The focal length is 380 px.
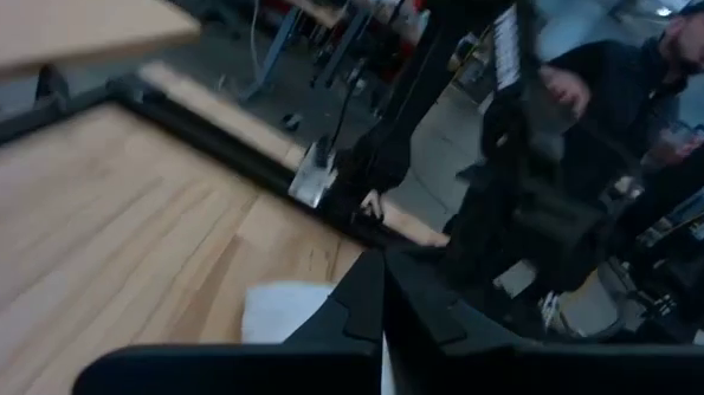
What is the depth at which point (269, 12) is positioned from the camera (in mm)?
3428

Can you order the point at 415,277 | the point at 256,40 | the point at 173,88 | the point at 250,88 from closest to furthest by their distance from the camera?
the point at 415,277
the point at 173,88
the point at 250,88
the point at 256,40

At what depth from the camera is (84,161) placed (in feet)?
1.466

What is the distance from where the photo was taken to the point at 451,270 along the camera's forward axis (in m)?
0.394

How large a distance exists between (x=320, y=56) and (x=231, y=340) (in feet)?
12.219

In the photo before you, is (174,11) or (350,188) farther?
(174,11)

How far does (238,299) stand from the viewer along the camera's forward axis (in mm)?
422

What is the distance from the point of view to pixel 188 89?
2.268 feet

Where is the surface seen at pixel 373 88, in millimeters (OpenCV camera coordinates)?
(192, -982, 3455)

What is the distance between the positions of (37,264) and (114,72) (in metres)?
0.367

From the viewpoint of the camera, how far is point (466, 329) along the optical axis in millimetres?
63

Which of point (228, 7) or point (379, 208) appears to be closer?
point (379, 208)

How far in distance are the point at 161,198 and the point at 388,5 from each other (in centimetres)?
238.4

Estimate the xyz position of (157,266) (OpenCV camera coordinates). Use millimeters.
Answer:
(-203, 73, 399)

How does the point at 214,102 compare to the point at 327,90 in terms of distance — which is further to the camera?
the point at 327,90

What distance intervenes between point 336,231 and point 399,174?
14.2 centimetres

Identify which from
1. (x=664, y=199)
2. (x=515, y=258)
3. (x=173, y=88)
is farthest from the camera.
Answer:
(x=173, y=88)

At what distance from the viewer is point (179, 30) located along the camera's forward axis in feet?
2.535

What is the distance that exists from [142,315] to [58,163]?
21.1cm

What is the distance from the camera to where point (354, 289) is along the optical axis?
0.259 ft

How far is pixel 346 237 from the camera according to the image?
62.1 centimetres

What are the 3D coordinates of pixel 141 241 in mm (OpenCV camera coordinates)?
(-226, 48, 410)
